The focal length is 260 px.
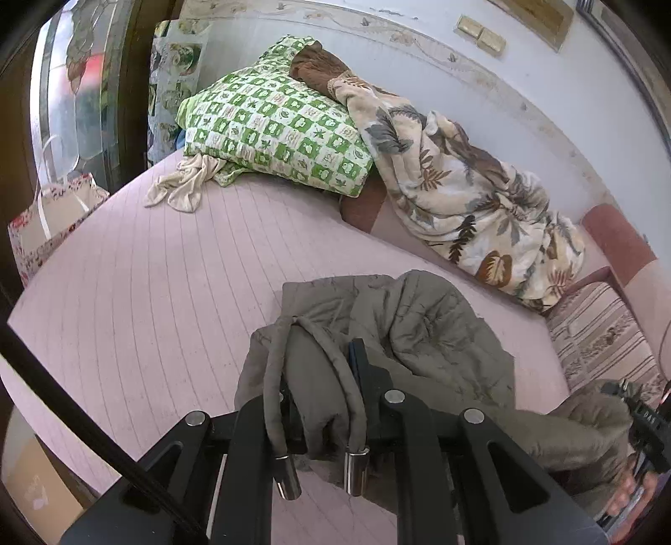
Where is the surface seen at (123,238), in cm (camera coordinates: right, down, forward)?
(-40.7, -8.2, 37.1)

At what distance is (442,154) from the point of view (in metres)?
0.602

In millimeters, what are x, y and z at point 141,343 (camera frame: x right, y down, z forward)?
(-270, 88, 280)

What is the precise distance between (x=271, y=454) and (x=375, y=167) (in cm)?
62.4

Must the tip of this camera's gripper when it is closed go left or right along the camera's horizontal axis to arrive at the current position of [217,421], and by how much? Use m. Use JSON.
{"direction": "left", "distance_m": 0.039}

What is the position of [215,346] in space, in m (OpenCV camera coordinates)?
(-0.166, 0.092, 0.328)

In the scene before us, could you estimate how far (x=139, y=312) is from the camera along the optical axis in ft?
1.006

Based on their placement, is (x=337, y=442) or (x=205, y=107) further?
(x=205, y=107)

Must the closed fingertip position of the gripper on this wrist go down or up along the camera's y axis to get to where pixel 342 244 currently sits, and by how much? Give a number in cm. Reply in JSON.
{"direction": "up", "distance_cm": 11.8}

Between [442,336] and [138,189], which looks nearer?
[442,336]

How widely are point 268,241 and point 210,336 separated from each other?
23.4 cm

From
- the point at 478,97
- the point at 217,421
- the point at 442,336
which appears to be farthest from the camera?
the point at 478,97

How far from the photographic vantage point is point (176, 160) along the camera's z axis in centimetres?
55.9

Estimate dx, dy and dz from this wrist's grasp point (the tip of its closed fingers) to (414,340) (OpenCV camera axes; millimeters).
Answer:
(106, 44, 193)

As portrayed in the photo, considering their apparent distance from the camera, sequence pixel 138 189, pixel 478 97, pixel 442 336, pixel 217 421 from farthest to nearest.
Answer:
1. pixel 478 97
2. pixel 138 189
3. pixel 442 336
4. pixel 217 421

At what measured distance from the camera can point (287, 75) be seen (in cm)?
51.2

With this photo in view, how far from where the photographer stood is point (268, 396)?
0.077 metres

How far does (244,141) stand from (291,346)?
561mm

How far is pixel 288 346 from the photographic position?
98 millimetres

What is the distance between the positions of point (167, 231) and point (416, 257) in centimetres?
60.0

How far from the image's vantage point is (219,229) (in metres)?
0.473

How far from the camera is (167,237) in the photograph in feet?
1.358

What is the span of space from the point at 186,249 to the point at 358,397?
1.465 feet

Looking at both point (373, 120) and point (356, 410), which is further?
point (373, 120)

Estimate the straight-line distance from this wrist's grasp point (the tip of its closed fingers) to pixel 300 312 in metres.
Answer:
0.240

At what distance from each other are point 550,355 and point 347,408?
91.2 cm

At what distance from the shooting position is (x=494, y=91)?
54.9 cm
